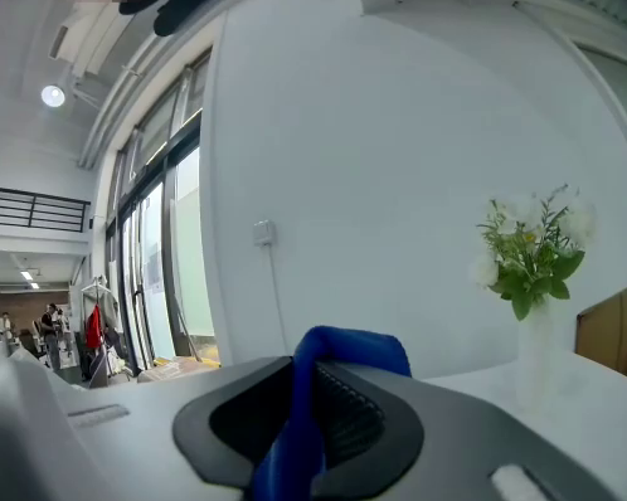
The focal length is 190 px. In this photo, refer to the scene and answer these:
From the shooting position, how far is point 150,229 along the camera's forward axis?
5.573 ft

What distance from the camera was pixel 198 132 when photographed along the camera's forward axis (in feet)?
4.711

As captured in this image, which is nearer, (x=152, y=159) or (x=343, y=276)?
(x=343, y=276)

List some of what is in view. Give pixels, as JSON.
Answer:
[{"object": "flowers", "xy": [531, 261]}, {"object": "cloth", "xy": [296, 450]}]

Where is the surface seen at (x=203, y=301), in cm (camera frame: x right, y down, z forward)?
(-85.0, 38.6, 130.8)

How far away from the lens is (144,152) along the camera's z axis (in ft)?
7.832

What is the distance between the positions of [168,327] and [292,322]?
158.9 centimetres

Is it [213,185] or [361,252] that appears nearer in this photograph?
[361,252]

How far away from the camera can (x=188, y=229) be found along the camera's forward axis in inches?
56.84

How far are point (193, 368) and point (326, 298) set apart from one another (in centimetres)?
76.7

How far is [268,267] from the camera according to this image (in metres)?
0.712

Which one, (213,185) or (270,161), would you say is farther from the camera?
(213,185)

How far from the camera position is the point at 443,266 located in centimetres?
49.7

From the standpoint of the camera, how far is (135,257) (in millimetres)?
1763

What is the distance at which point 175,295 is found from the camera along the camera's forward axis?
4.590 ft

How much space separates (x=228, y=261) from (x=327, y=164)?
1.864 feet

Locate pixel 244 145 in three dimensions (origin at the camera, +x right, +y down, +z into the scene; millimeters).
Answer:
(-318, -504, 822)

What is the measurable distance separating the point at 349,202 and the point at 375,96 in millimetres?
438
